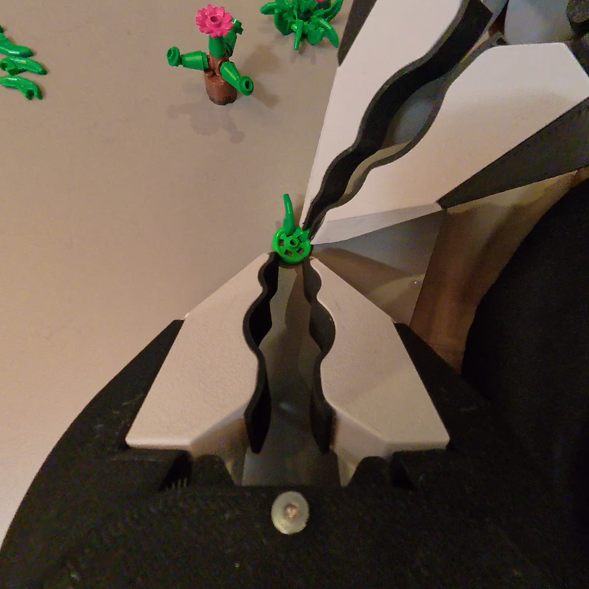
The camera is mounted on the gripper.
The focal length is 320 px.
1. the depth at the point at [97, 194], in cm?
Around 14.9 centimetres.
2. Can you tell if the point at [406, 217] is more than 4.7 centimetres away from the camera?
yes
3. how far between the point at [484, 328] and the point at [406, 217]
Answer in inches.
About 3.5 inches apart.
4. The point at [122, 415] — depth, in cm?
Somewhere near 6.9 centimetres.
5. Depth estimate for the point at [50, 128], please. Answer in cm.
Depth: 15.2 centimetres.
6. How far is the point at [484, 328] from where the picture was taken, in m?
Somewhere near 0.161 metres.
